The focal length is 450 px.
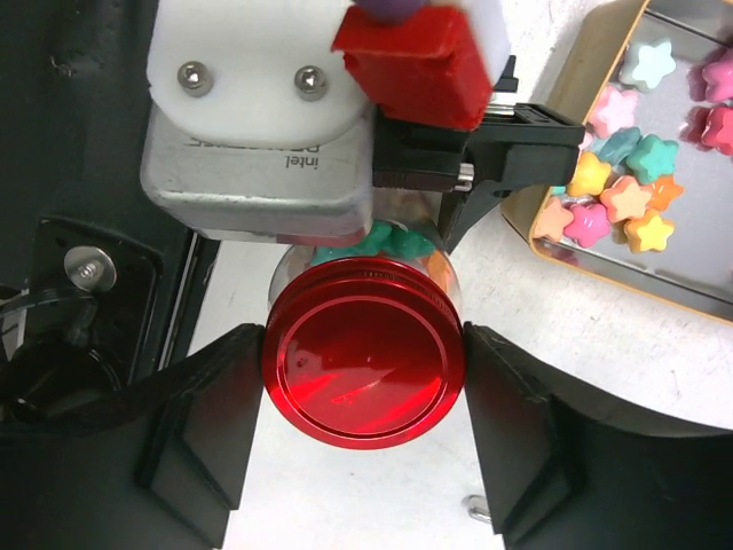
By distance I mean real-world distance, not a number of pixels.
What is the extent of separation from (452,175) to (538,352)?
0.739ft

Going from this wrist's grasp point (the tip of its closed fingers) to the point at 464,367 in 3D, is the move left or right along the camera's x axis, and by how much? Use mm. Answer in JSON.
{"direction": "right", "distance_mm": 33}

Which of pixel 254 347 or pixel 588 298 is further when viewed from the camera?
pixel 588 298

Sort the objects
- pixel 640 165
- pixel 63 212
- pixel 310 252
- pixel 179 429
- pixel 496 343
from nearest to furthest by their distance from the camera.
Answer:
pixel 179 429, pixel 496 343, pixel 310 252, pixel 640 165, pixel 63 212

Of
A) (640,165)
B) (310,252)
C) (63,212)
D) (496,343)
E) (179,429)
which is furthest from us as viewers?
(63,212)

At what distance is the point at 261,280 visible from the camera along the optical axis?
0.874 ft

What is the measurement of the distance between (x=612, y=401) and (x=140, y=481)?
84mm

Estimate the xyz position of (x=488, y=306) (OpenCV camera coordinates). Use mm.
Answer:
(74, 20, 268)

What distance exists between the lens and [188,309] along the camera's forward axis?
0.28 meters

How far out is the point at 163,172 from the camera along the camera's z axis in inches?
2.96

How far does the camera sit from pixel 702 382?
28.4cm

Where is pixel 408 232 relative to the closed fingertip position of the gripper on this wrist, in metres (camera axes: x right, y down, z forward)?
(0.021, -0.036, 0.035)

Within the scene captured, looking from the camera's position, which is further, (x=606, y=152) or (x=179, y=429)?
(x=606, y=152)

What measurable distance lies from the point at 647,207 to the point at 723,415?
168mm

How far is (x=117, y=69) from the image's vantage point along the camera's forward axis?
0.22 meters

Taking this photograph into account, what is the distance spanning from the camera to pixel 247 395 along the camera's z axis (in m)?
0.14

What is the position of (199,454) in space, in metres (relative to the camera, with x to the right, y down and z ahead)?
(-0.035, 0.039, 0.096)

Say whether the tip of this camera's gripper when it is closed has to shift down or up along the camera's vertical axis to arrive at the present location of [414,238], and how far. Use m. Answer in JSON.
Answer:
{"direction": "up", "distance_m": 0.033}

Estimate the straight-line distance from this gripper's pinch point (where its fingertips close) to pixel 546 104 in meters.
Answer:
0.16

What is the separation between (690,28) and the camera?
208 millimetres

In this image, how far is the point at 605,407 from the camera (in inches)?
3.17

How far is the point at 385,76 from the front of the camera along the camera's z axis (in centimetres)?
6.3

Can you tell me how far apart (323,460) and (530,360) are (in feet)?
0.80

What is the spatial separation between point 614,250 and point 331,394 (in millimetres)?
196

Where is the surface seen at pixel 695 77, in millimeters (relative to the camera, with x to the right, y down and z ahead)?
(161, -95, 216)

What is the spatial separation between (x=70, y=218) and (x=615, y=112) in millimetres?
292

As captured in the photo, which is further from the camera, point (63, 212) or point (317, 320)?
point (63, 212)
